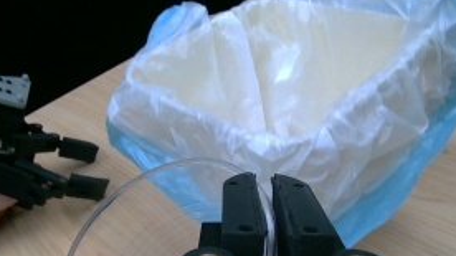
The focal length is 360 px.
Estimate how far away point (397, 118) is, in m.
0.186
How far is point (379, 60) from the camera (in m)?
0.256
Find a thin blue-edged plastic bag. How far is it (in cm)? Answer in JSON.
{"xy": [316, 86], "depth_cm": 30.7}
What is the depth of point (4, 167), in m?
0.306
